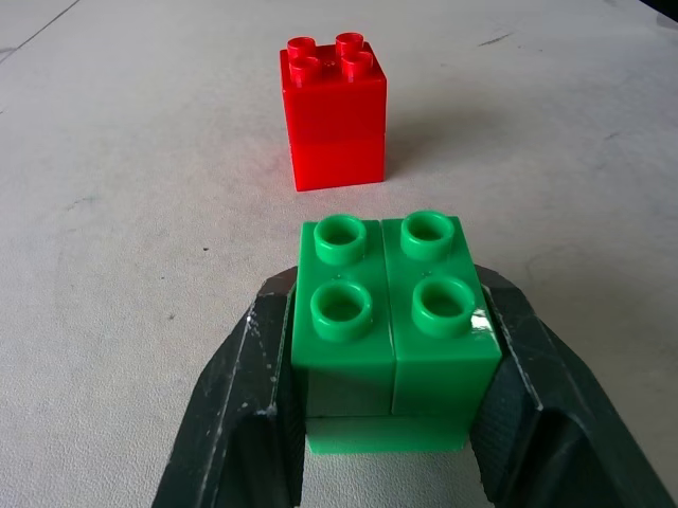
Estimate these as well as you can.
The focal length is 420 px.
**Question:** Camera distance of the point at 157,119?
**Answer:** Roughly 21 centimetres from the viewpoint.

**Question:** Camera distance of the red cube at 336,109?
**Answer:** Roughly 15 centimetres from the viewpoint.

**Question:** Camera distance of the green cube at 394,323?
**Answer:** Roughly 7 centimetres from the viewpoint.

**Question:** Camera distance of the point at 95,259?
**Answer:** Roughly 15 centimetres from the viewpoint.

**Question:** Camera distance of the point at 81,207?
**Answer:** Roughly 17 centimetres from the viewpoint.

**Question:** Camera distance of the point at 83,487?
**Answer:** Roughly 10 centimetres from the viewpoint.

